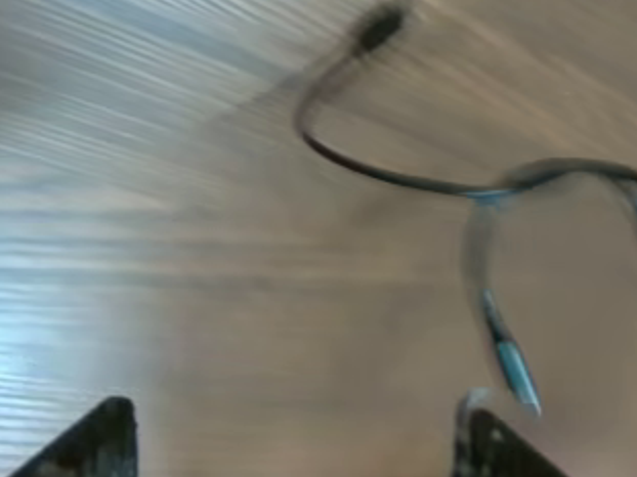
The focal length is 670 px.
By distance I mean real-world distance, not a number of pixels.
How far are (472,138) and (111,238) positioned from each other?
23.8 cm

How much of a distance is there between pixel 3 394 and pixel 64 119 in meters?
0.161

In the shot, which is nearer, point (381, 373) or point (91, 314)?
point (91, 314)

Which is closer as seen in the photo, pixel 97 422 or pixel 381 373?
pixel 97 422

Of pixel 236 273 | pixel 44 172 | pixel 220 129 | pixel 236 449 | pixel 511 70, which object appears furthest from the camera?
pixel 236 449

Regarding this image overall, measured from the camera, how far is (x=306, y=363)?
45.8 cm

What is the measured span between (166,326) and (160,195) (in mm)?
84

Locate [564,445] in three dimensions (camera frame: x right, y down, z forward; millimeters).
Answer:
(231, 194, 641)

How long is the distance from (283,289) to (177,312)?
6.8 centimetres

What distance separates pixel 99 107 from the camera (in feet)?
1.075

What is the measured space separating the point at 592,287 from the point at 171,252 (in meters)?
0.364

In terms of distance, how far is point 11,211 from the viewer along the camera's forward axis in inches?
13.00

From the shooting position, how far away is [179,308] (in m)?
0.396

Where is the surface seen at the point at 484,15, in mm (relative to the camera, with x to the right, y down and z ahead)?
(102, -138, 404)

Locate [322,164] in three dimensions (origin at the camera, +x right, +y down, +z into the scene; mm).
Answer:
(2, -45, 398)

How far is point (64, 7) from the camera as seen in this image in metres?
0.301

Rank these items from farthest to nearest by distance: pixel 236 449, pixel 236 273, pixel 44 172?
pixel 236 449, pixel 236 273, pixel 44 172

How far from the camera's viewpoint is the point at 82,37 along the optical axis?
310mm

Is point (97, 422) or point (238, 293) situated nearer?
point (97, 422)

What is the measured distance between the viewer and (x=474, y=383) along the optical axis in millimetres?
545

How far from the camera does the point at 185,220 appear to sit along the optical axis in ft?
1.227

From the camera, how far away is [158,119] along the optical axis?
0.343 metres

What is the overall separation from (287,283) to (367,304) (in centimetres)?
6.6
